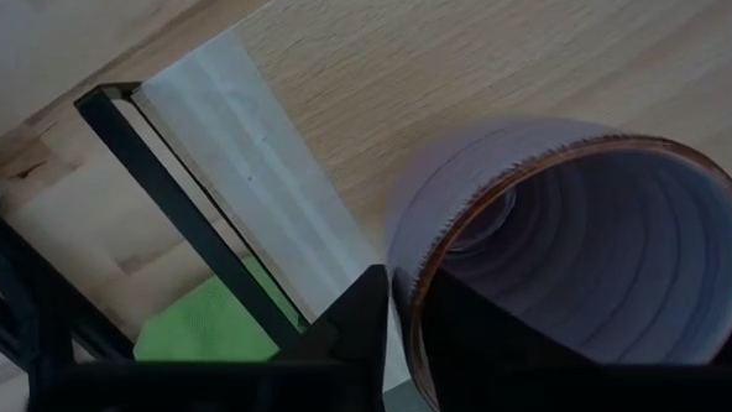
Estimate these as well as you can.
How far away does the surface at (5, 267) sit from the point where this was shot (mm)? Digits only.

312

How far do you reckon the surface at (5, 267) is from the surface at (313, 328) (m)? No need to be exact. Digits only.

0.37

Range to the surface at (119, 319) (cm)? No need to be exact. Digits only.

36

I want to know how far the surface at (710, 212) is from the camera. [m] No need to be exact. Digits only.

0.11

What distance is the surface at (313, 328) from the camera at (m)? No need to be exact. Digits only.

0.07

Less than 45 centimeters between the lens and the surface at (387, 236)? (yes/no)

Yes.

